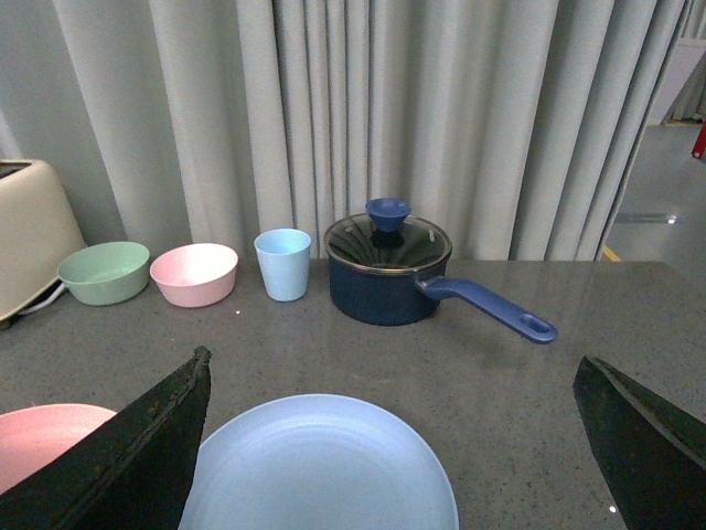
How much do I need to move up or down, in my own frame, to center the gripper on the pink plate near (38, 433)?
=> 10.0 inches down
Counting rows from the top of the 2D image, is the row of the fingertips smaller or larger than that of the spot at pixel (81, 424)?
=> smaller
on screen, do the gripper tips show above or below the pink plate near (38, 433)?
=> above
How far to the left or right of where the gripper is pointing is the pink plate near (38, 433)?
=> 11.5 inches to the left
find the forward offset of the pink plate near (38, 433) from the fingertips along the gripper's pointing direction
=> around 7.4 inches
